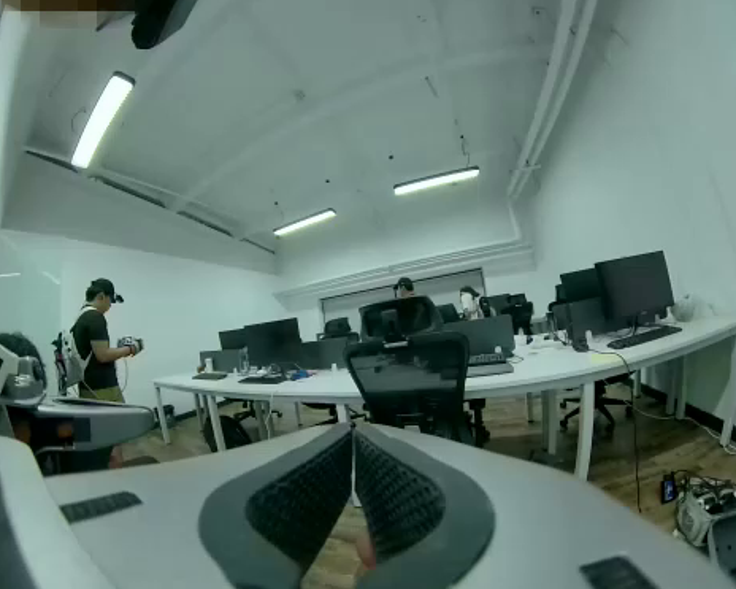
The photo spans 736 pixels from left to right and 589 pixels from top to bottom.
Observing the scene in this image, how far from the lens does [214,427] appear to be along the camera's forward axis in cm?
156.5

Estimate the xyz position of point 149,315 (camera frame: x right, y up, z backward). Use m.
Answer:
(-3.096, -0.277, -2.654)

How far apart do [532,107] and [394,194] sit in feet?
8.693

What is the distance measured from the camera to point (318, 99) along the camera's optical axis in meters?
2.175

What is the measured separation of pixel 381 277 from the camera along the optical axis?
15.279ft

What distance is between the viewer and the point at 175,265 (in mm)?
3180

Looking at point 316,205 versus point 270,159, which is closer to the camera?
point 270,159

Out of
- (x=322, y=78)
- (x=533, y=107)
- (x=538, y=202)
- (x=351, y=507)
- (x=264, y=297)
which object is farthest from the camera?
(x=264, y=297)

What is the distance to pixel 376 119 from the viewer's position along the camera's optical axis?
2.589 metres

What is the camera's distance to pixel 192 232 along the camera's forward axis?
3588 millimetres

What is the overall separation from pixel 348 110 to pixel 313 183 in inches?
60.05

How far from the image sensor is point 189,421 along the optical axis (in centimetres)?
259.1

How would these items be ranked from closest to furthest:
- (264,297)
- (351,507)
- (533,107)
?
(351,507)
(533,107)
(264,297)

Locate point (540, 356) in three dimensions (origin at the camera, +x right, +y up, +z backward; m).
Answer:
(0.958, -0.336, -1.161)

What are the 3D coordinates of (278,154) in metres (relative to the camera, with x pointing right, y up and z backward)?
(-1.198, 1.916, -2.884)

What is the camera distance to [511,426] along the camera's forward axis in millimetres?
1802

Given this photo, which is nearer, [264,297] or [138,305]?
[138,305]

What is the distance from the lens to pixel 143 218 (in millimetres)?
2754

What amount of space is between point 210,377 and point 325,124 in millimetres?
3092

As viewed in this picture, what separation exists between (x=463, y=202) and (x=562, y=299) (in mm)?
2846

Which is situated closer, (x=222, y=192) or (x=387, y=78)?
(x=387, y=78)

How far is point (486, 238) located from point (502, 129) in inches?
71.77

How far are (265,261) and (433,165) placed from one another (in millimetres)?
4017
